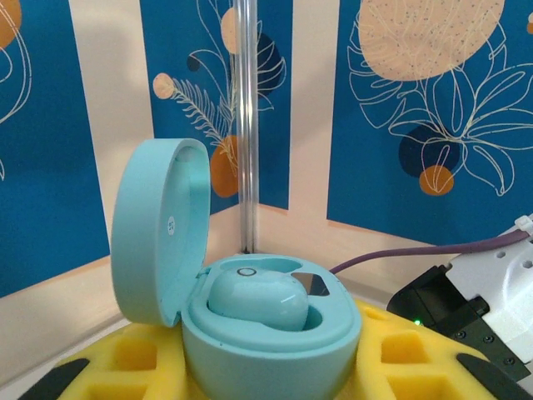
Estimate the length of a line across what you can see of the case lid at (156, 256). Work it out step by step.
Actual size ~ 3.4 cm
Edge pixels: (150, 323), (169, 139)
Size in the image = sqrt((169 - 150)**2 + (323 - 139)**2) = 185 px
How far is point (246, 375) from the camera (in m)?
0.056
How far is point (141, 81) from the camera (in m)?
0.614
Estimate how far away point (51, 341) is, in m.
0.562
